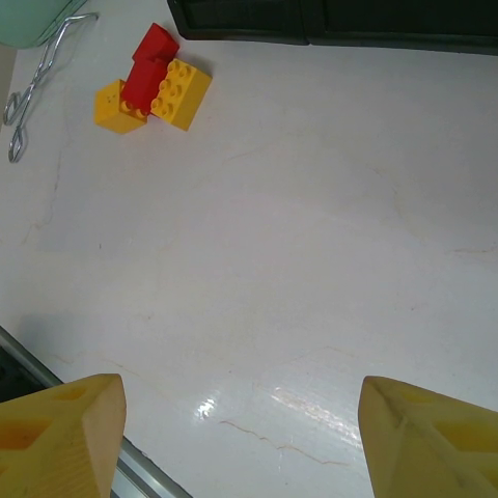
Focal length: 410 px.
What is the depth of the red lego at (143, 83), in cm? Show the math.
Real size ≈ 4.2 cm
Opposite edges: (133, 107), (153, 60)
Size in the image = √((153 - 133)² + (107 - 60)²) = 51 px
Distance = focal length × real size / size in the image = 410 × 4.2 / 51 = 33.8 cm
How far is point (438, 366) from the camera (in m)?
0.21
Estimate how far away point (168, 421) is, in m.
0.32
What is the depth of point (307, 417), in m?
0.25
